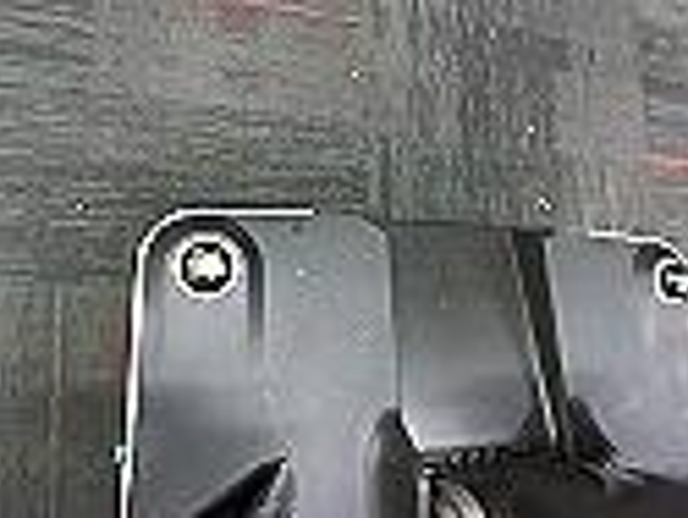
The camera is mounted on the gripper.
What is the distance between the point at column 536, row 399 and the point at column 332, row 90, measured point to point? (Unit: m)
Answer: 0.539
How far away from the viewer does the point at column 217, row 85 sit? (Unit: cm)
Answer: 72.2
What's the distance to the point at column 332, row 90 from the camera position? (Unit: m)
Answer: 0.783
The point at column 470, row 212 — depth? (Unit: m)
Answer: 0.840
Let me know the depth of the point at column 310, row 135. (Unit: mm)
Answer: 762
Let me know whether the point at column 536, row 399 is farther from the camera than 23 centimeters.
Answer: Yes.
